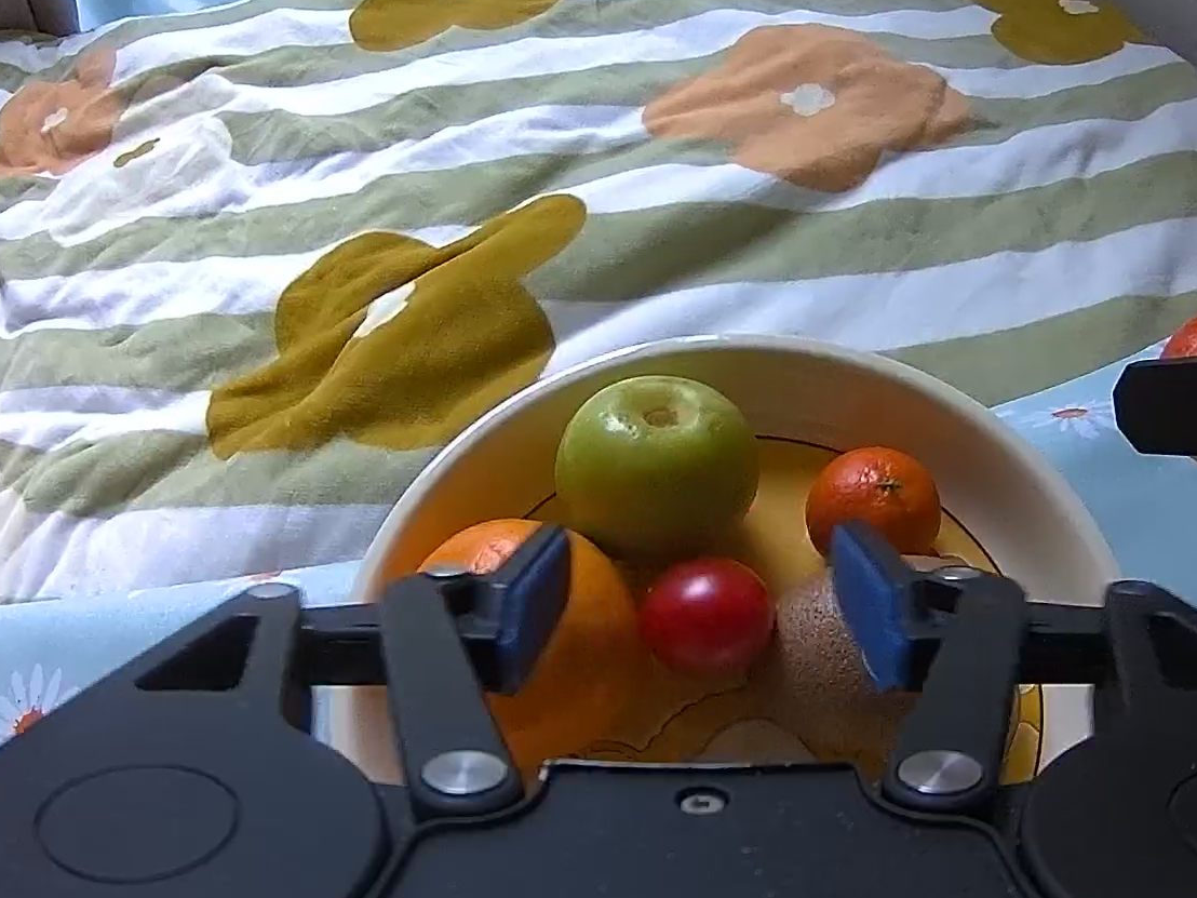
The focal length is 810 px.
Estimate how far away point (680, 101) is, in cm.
71.4
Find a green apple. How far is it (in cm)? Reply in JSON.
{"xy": [658, 459], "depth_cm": 19.3}
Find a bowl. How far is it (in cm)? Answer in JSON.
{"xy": [814, 401], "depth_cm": 23.7}
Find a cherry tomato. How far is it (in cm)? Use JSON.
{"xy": [705, 616], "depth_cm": 17.5}
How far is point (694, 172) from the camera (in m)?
0.614
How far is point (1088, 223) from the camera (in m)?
0.581
